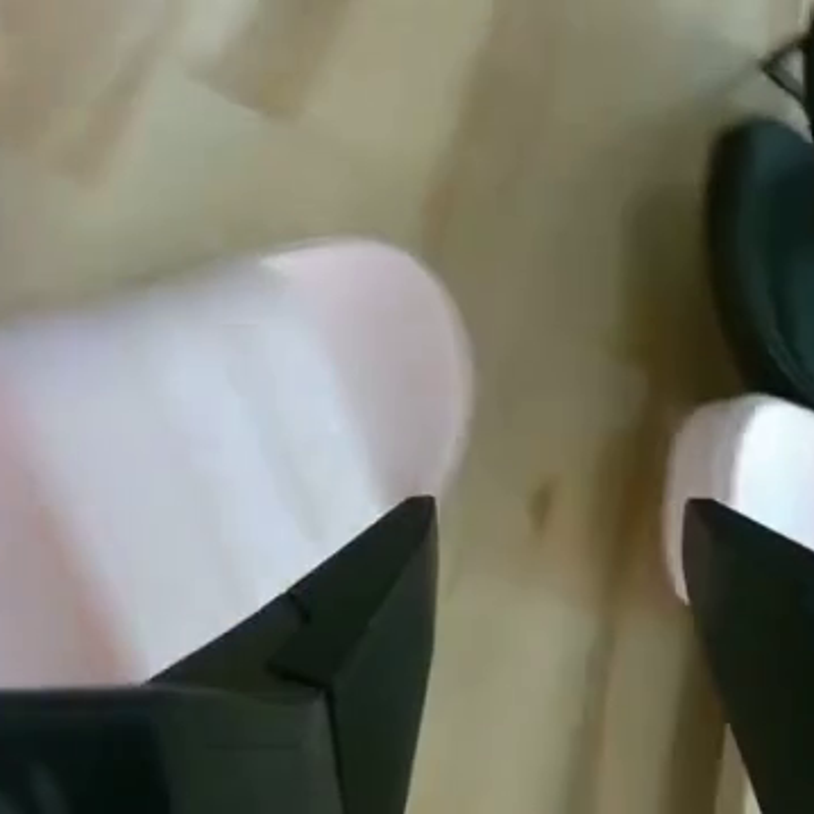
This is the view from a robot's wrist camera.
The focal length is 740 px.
> Compute the distance along the gripper's forward axis from the finger tips to the shelved pink slide at (132, 452). In m, please. Format: JSON
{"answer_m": 0.040}
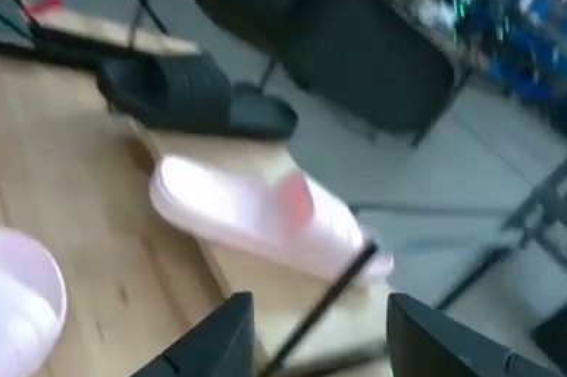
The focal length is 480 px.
> Compute the distance along the gripper's forward axis from the finger tips to the black slide. In m, please. Format: JSON
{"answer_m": 0.417}
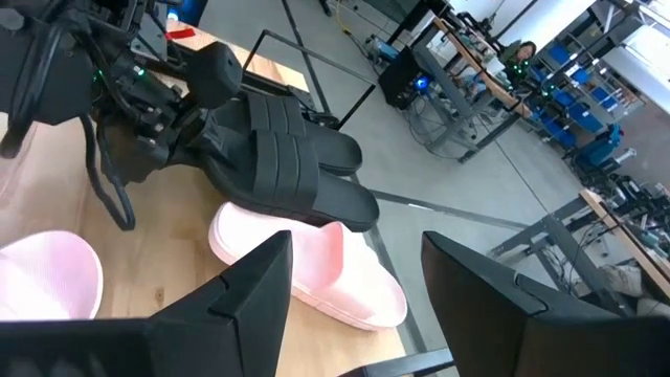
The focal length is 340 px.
> Compute the distance along the gripper's forward axis from the finger tips to the pink slide at (345, 284). In m, please. Format: JSON
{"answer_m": 0.209}
